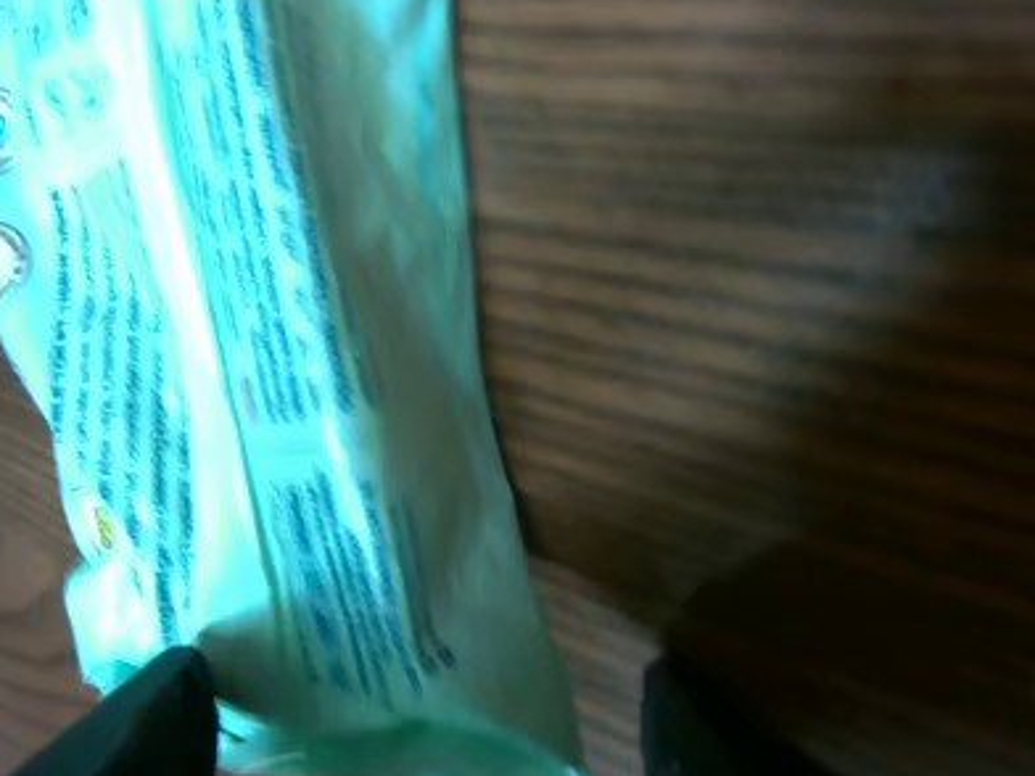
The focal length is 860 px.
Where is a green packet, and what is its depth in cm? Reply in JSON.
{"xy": [199, 72], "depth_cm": 8.3}
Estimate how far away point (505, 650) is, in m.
0.087
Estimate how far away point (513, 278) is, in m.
0.100
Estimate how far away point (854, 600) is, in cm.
8.5
